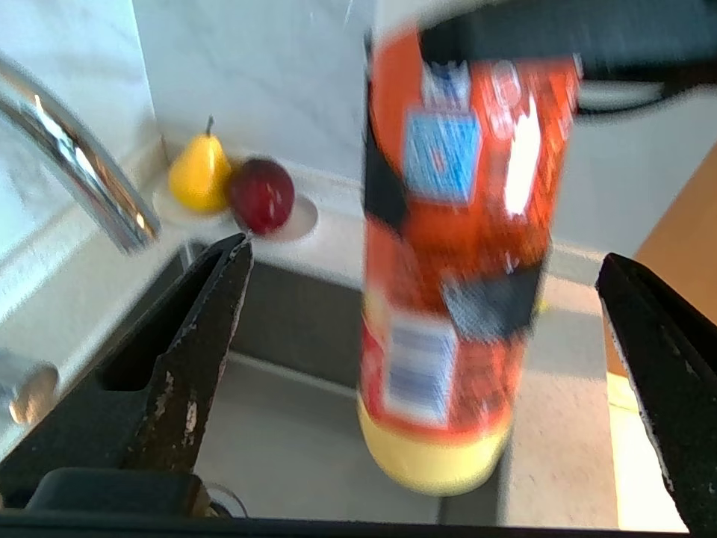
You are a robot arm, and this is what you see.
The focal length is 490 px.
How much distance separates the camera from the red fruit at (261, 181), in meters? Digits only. 0.527
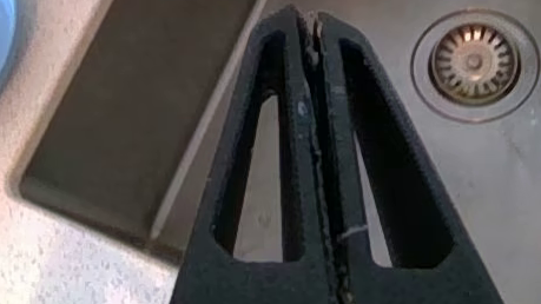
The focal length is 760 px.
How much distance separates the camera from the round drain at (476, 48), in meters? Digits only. 0.701
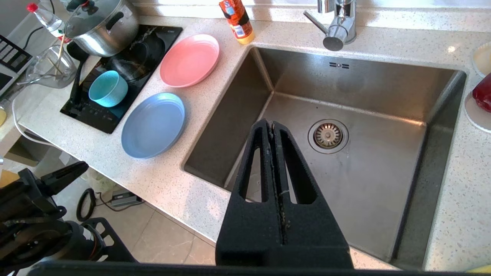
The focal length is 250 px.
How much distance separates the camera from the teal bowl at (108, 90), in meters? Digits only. 0.773
